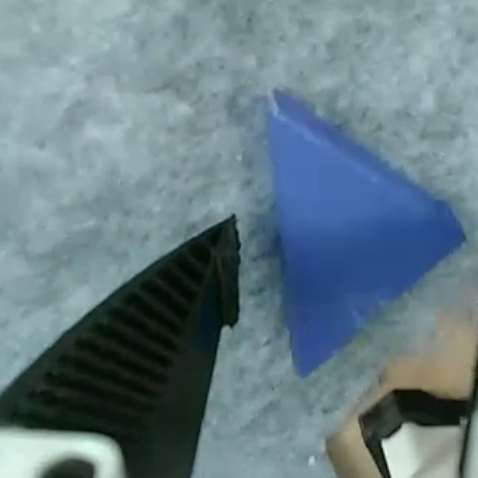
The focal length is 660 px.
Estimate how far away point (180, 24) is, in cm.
10.2
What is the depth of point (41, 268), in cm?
12.3
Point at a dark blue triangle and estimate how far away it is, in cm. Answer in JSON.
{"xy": [347, 230], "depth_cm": 11.6}
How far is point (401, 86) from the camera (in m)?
0.11
